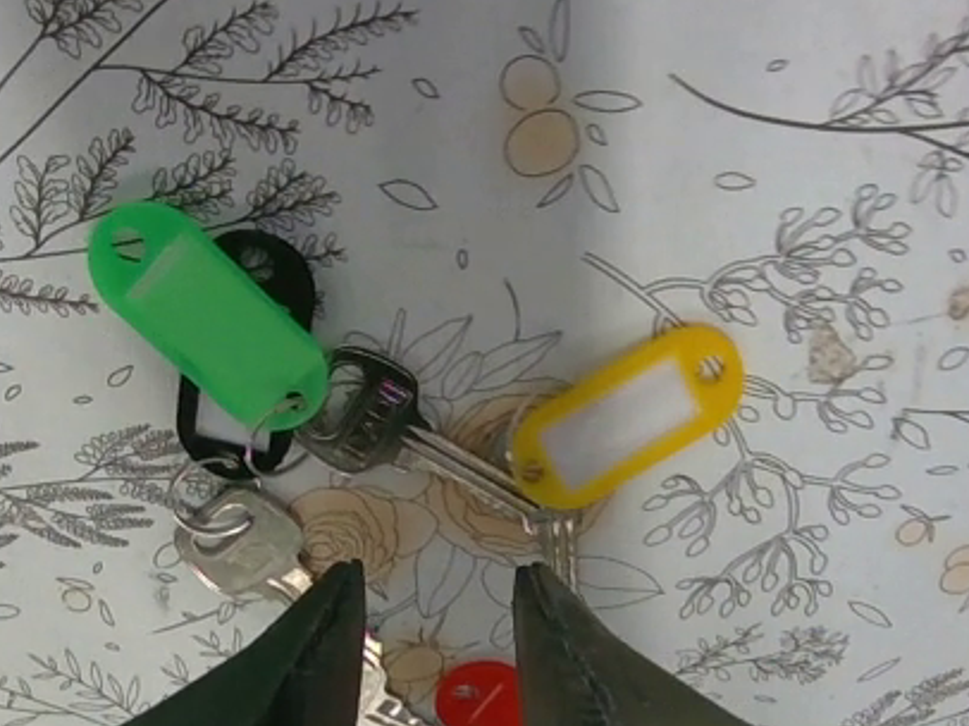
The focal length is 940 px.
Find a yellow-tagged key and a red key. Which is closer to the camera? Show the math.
Yellow-tagged key: pixel (679, 385), depth: about 17.9 cm
Red key: pixel (476, 696), depth: about 21.7 cm
Comparison: 17.9 < 21.7
Answer: yellow-tagged key
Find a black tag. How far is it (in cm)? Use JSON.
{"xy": [263, 254], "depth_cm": 16.3}
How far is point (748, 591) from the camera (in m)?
0.21
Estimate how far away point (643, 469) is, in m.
0.18
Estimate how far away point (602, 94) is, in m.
0.16
